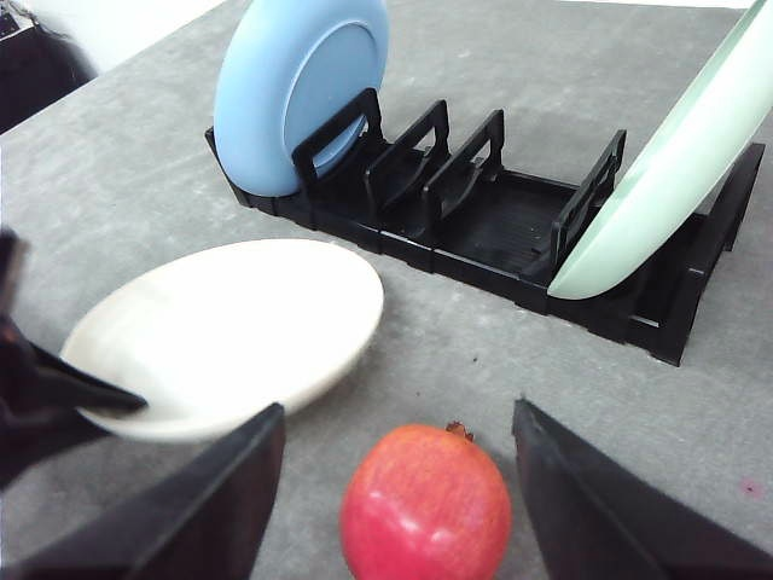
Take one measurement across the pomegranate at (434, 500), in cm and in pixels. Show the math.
Real span ≈ 7.5 cm
Edge pixels: (343, 500), (510, 500)
Span in pixels = 510 − 343 = 167 px
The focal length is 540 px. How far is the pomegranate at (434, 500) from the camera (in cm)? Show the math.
Depth = focal length × real span ÷ span in pixels = 540 × 7.5 ÷ 167 = 24.3 cm
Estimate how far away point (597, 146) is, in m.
0.475
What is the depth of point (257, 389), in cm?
31.7
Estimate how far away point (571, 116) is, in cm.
51.2
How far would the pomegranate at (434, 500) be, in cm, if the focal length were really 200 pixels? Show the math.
Depth = focal length × real span ÷ span in pixels = 200 × 7.5 ÷ 167 = 9.0 cm
